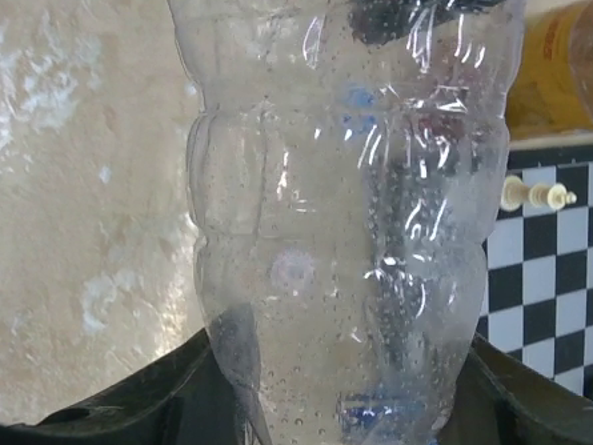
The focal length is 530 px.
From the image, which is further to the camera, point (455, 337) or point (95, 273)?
point (95, 273)

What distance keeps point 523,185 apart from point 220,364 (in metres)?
0.314

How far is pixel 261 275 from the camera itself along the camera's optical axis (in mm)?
93

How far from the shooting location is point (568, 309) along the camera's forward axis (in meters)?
0.418

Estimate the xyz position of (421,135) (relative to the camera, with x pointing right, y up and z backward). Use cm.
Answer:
(2.1, 1.4, -8.7)

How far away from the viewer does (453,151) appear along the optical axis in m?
0.088

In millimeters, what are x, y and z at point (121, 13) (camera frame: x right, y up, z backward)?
(-94, 113, -300)

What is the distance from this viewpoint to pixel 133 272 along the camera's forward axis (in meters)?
0.316

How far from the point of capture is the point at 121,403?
8.1cm

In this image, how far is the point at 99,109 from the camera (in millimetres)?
301

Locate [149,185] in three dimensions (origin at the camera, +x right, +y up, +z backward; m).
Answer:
(-0.084, 0.021, -0.314)

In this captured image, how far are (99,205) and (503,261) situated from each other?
28.2cm

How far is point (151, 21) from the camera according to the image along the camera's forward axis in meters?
0.306

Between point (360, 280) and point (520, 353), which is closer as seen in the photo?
point (360, 280)

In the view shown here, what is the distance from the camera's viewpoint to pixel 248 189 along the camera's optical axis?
9.3cm

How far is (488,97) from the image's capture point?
0.091 m

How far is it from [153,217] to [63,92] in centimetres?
8.1

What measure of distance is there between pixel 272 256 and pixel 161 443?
0.034 metres

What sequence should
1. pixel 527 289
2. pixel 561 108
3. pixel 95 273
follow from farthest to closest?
pixel 527 289, pixel 95 273, pixel 561 108

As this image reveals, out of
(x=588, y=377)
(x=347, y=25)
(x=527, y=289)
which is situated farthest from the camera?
(x=588, y=377)

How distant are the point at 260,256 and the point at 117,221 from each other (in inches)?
9.35

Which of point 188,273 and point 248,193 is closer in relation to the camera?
point 248,193

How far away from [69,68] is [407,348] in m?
0.267
